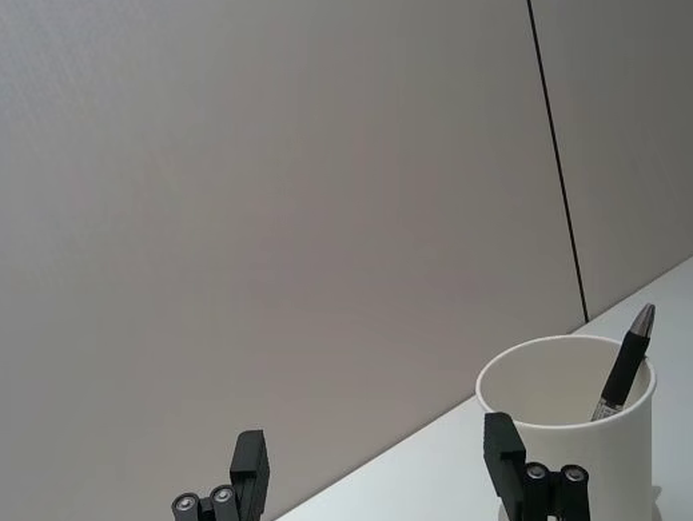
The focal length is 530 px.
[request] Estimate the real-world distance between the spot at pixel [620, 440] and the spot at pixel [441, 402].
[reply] 22.3 centimeters.
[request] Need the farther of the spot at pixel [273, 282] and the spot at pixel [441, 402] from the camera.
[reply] The spot at pixel [441, 402].
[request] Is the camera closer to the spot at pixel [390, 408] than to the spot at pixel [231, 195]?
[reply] No.
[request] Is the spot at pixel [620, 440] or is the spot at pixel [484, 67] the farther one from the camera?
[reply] The spot at pixel [484, 67].
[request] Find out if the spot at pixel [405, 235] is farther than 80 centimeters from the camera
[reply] No.
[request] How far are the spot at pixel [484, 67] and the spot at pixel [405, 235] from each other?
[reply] 15.3 centimeters.
